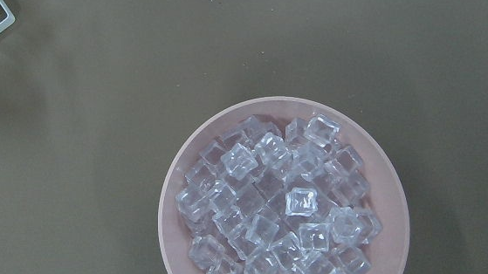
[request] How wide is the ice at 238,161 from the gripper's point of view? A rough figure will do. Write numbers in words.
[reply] three centimetres
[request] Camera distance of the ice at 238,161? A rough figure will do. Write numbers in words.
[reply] thirty-six centimetres
